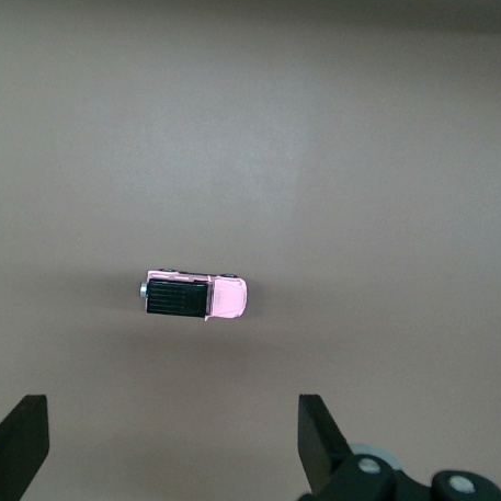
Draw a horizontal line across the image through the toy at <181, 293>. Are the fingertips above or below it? below
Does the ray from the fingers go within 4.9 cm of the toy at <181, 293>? yes
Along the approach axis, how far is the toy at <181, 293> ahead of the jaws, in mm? 338 mm
